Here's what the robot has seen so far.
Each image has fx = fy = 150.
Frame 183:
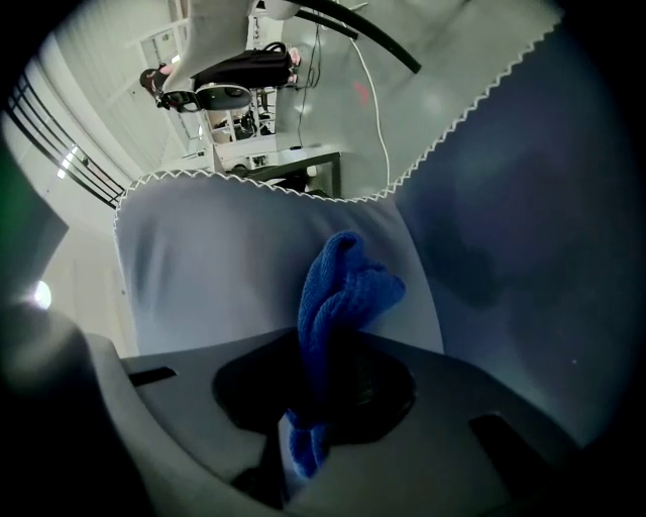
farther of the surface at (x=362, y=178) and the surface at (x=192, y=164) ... the surface at (x=192, y=164)
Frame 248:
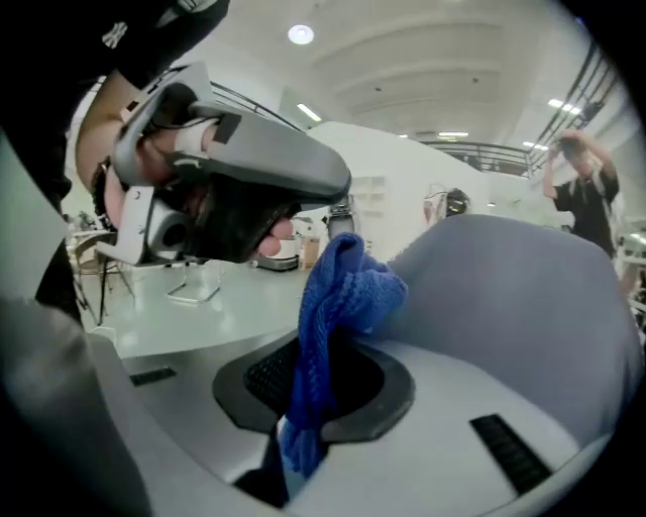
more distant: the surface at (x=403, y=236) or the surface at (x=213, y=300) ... the surface at (x=403, y=236)
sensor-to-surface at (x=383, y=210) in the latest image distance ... 258.1 cm
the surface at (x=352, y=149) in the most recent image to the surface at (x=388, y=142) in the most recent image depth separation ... 44.4 cm
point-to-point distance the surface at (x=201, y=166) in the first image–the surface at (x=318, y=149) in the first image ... 234.7 cm
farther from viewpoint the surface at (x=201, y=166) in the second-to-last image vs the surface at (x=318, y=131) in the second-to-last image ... the surface at (x=201, y=166) in the second-to-last image
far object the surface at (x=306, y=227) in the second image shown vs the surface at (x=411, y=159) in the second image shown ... the surface at (x=306, y=227) in the second image shown
